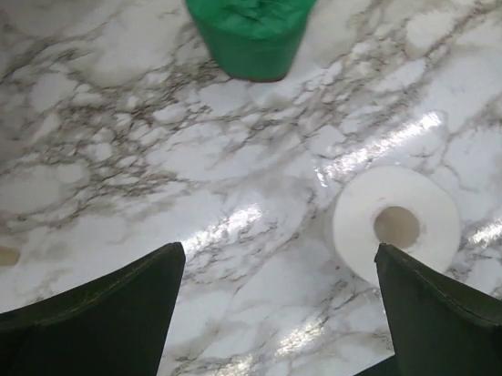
Q1. Seen in the photo, is the white paper towel roll at 392,205 positioned left or right of the green roll at 250,25?
A1. right

Q2. To bring the green roll at 250,25 over to the white paper towel roll at 392,205, does the robot need to move it down or up in the image?
A2. down

